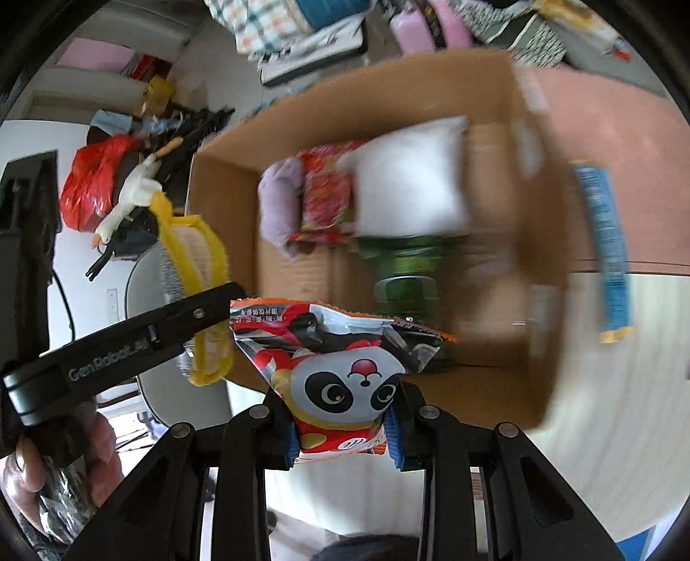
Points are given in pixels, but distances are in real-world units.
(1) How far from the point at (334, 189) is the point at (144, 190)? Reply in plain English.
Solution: My estimate is 136.2 centimeters.
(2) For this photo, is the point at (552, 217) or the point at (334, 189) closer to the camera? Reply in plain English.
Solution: It's the point at (552, 217).
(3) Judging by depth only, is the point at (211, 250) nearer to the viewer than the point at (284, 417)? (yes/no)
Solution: No
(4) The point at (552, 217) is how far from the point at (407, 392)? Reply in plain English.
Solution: Estimated: 17.6 centimeters.
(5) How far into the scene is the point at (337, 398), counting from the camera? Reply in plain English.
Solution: 8.3 centimeters.
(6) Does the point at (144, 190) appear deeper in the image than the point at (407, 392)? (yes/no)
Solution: Yes
